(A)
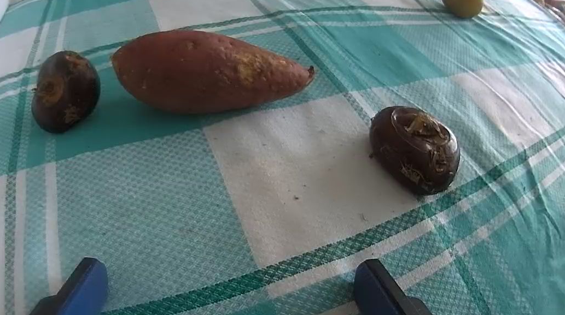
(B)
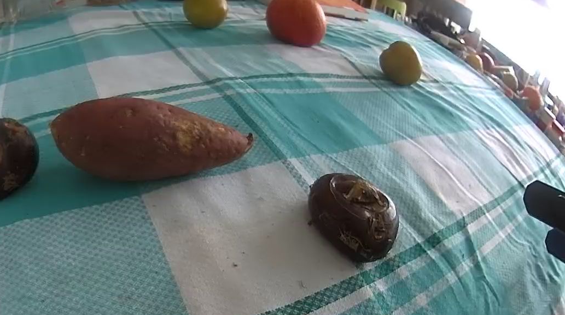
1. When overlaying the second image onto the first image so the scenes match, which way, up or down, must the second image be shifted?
up
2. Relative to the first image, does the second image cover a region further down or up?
up
